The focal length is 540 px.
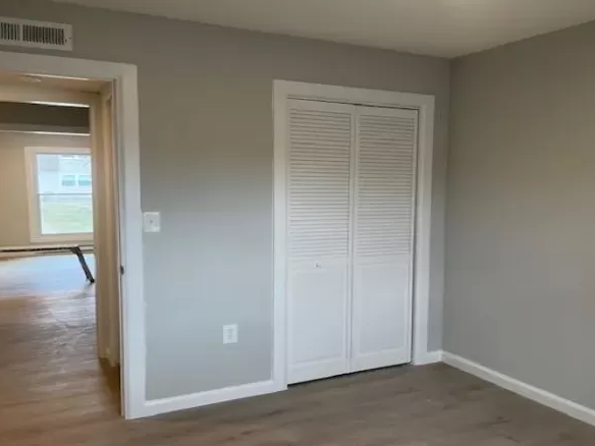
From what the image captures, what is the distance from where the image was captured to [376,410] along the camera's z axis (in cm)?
323

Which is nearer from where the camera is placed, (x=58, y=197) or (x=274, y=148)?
(x=274, y=148)

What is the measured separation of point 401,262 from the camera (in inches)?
154

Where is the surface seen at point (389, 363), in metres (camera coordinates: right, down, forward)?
(0.68, 1.03, 3.95)

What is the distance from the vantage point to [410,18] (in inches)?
115

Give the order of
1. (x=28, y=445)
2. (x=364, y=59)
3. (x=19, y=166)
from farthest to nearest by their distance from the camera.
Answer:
1. (x=19, y=166)
2. (x=364, y=59)
3. (x=28, y=445)

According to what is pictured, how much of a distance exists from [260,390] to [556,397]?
5.96ft

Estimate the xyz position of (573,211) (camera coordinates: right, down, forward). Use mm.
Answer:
(1586, -67, 3038)

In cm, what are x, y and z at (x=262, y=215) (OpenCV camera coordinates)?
(-21, -5, 337)

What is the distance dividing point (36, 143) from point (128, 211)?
7895 millimetres

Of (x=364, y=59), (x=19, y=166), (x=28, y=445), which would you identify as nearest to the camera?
(x=28, y=445)

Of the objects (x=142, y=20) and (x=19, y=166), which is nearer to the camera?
(x=142, y=20)

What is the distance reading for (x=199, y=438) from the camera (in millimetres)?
2906

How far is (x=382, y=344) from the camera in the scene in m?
3.91

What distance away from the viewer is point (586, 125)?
9.66ft

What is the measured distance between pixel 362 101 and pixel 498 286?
1.54 m

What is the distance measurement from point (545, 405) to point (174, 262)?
2.40 metres

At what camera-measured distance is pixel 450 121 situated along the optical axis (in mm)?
3899

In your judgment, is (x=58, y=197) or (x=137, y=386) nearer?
(x=137, y=386)

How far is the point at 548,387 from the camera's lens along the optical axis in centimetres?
325

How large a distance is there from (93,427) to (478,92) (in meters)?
3.18

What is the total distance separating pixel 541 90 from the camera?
3.20m

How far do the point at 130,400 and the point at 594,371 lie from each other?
8.62ft
